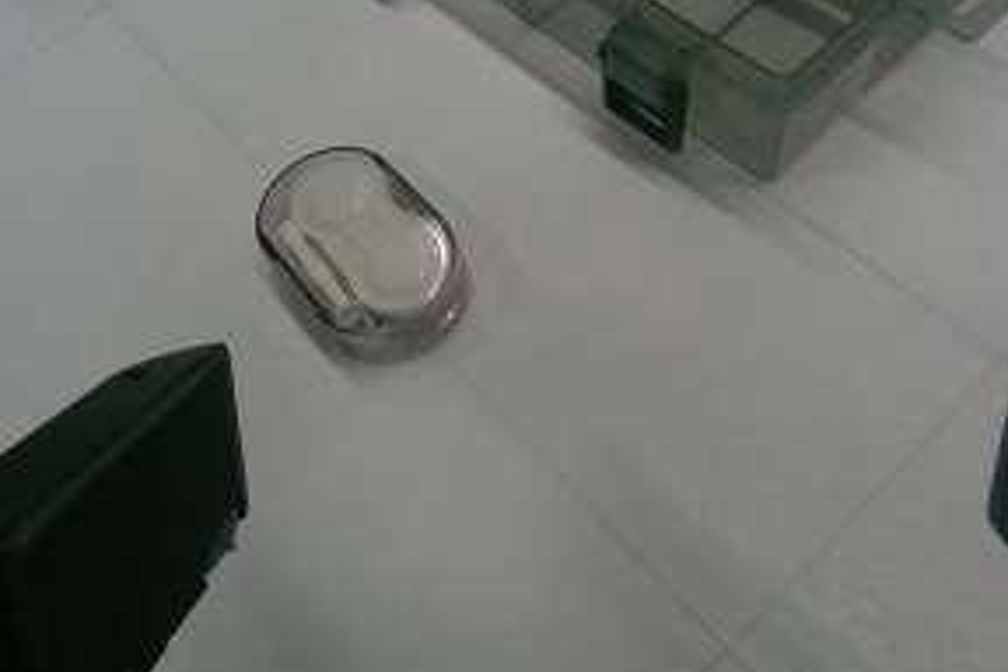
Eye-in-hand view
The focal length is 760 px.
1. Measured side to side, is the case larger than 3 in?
no
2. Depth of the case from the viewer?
7.7 in
